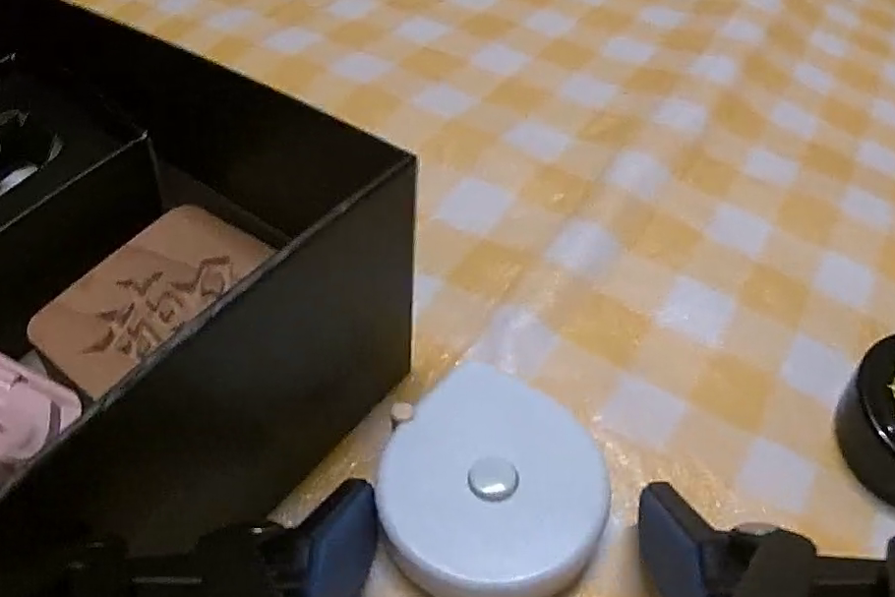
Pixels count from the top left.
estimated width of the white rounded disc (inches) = 2.0
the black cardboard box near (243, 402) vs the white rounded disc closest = black cardboard box
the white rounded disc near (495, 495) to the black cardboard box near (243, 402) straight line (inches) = 2.2
